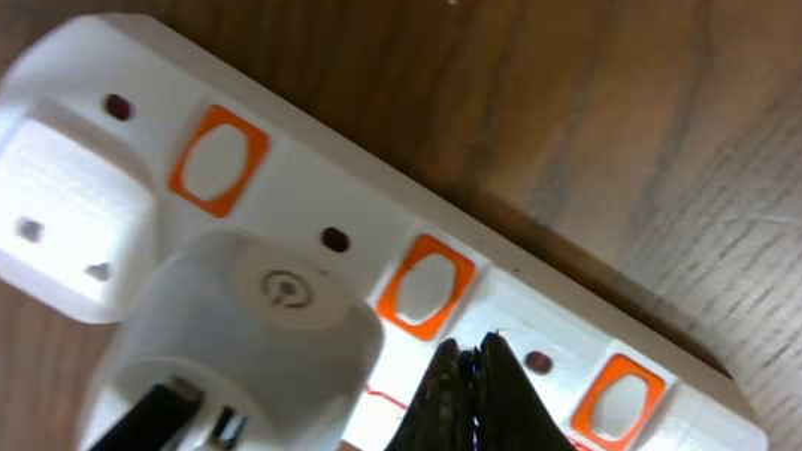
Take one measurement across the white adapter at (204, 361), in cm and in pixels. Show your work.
Real size: about 4.3 cm
Endpoints: (122, 325), (345, 423)
Size in the image = sqrt((345 - 122)^2 + (423 - 325)^2) = 244 px
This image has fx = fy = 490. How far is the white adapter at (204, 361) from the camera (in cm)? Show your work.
Distance from the camera = focal length * real size / size in the image = 490 * 4.3 / 244 = 8.6 cm
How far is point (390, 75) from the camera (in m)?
0.117
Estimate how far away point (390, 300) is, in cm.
11.1
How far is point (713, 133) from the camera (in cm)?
11.2
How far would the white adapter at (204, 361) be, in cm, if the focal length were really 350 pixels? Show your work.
Distance from the camera = focal length * real size / size in the image = 350 * 4.3 / 244 = 6.2 cm
